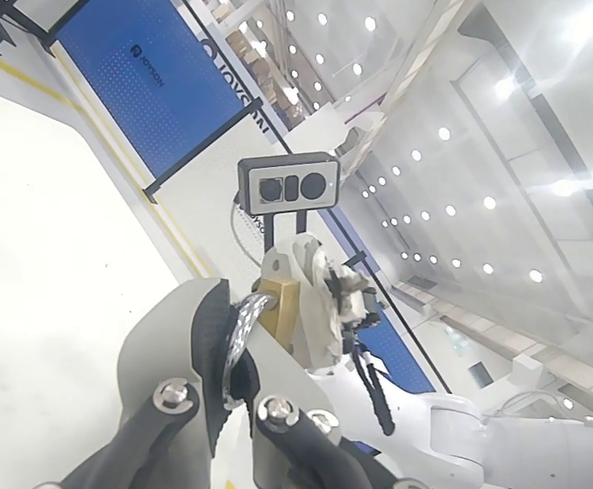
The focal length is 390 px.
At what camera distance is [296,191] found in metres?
0.28

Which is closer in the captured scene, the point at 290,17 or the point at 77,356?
the point at 77,356

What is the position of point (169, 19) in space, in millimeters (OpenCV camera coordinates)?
(-977, -1716, 3098)

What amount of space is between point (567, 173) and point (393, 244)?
2954 mm

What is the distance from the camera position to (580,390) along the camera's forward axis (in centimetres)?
537.2

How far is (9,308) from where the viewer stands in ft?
0.96

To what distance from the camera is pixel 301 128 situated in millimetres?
7110

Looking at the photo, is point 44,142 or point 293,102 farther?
point 293,102

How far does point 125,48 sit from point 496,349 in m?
6.33

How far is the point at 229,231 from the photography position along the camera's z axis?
319.4 centimetres

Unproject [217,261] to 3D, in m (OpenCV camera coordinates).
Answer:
(-0.661, 0.140, 3.232)

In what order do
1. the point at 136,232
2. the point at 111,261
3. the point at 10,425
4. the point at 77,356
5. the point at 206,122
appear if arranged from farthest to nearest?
the point at 206,122 > the point at 136,232 > the point at 111,261 > the point at 77,356 > the point at 10,425

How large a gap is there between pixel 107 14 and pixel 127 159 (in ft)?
3.57

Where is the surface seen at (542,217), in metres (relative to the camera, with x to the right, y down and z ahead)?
(3.129, -0.324, 5.419)

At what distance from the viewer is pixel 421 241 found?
7.30 meters

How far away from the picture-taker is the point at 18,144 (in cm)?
47.4

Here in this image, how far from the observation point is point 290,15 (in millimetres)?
7091

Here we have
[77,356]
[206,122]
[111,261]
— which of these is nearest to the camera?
[77,356]

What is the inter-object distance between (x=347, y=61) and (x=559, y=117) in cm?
327.9

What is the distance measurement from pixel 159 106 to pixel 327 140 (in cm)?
435.0

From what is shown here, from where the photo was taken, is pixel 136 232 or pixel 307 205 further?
pixel 136 232

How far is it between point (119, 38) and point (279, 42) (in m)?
4.57

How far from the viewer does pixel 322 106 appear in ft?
23.92
